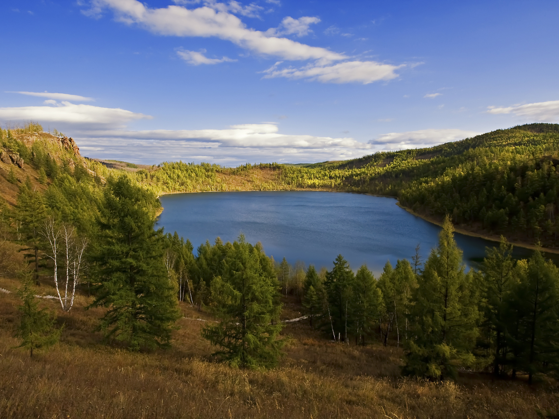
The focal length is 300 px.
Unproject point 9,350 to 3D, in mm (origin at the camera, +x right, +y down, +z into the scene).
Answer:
(-9888, 5165, 10718)

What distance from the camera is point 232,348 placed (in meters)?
13.8

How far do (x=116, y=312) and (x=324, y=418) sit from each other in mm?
11401

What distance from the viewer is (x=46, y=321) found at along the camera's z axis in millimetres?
11104

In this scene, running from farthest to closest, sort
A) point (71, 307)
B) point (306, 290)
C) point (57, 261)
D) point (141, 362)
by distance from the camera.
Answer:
point (306, 290), point (57, 261), point (71, 307), point (141, 362)

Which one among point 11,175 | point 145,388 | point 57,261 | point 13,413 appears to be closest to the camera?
point 13,413

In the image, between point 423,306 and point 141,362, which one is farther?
point 423,306

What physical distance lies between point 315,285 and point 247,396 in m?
31.9

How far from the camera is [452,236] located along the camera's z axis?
1506cm

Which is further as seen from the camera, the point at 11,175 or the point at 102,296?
the point at 11,175

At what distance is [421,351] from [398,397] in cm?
655

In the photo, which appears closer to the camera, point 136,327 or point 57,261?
point 136,327

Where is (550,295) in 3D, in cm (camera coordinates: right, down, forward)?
(1531, 489, 1749)

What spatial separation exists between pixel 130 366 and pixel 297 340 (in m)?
19.4

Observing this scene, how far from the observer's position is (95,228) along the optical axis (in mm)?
28557

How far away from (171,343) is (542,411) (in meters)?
15.9

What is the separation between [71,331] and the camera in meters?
16.5

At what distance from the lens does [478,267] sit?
54.2 m

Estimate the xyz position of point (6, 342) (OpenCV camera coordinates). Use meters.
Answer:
(-11.09, 5.43, 11.89)

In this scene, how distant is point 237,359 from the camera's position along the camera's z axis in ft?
42.8

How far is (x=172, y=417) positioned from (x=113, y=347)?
11.3 metres

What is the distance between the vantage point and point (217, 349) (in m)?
19.6

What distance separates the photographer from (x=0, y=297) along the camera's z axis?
21285mm
